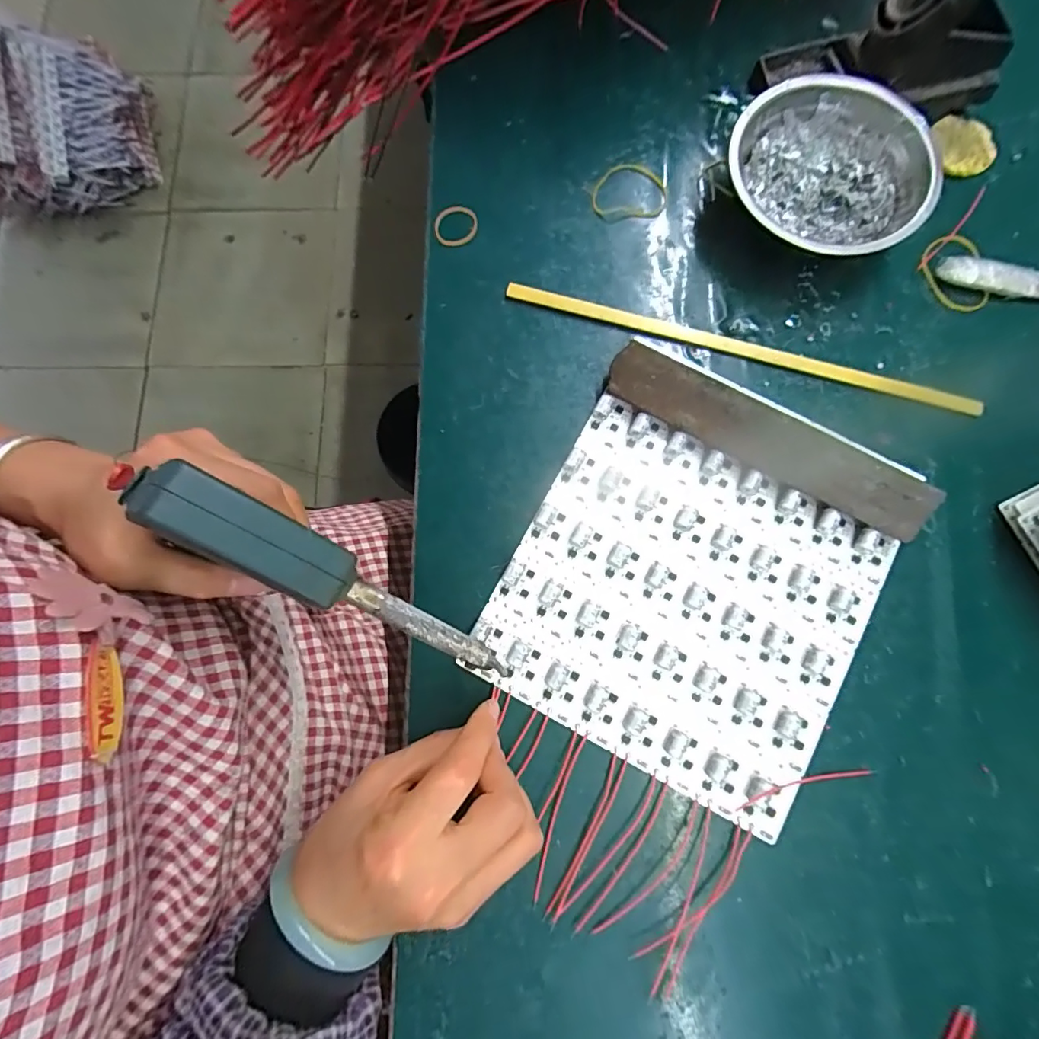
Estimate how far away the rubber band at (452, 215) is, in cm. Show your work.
Edges: (432, 226), (478, 226)
Real size ≈ 3.2 cm
Apparent size = 478 - 432 = 46 px
Focal length ≈ 490 px
Distance from the camera = focal length · real size / apparent size = 490 · 3.2 / 46 = 34.1 cm
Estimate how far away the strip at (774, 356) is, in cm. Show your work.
Edges: (504, 290), (984, 410)
Real size ≈ 32.5 cm
Apparent size = √((984 - 504)² + (410 - 290)²) = 495 px
Distance from the camera = focal length · real size / apparent size = 490 · 32.5 / 495 = 32.2 cm
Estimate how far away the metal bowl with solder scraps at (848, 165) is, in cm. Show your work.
Edges: (728, 170), (942, 170)
Real size ≈ 14.1 cm
Apparent size = 942 - 728 = 214 px
Distance from the camera = focal length · real size / apparent size = 490 · 14.1 / 214 = 32.3 cm
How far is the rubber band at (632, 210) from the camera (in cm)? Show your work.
Edges: (590, 192), (667, 192)
Real size ≈ 5.4 cm
Apparent size = 667 - 590 = 77 px
Distance from the camera = focal length · real size / apparent size = 490 · 5.4 / 77 = 34.4 cm
